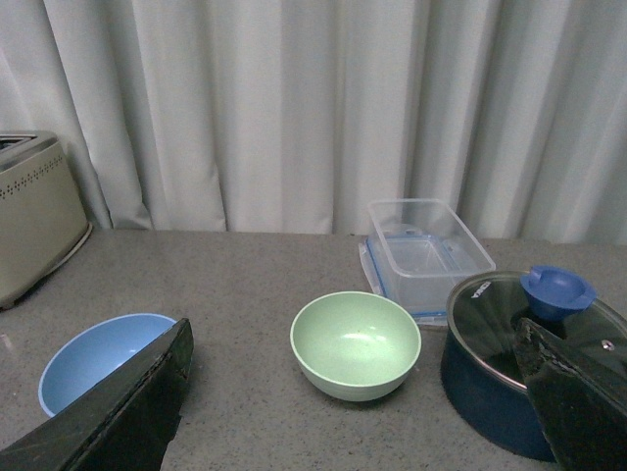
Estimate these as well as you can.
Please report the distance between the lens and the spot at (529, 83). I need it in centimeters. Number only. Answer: 56.8
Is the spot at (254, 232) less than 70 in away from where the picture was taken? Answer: yes
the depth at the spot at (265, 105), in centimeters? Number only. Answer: 58.6
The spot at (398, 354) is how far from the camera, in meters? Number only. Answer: 0.427
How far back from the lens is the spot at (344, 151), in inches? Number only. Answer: 25.3
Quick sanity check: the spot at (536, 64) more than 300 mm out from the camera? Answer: yes
